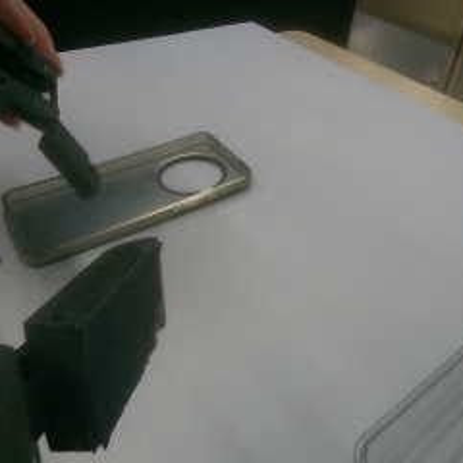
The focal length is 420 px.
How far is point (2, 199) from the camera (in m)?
0.29
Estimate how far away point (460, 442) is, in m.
0.20
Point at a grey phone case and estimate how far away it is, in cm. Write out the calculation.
Pixel: (128, 193)
Edge pixels: (11, 233), (238, 157)
Apparent size = sqrt((238 - 11)**2 + (233 - 157)**2) = 239 px
Actual size ~ 17.5 cm
Depth = focal length * actual size / apparent size = 420 * 17.5 / 239 = 30.8 cm
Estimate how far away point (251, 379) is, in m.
0.21
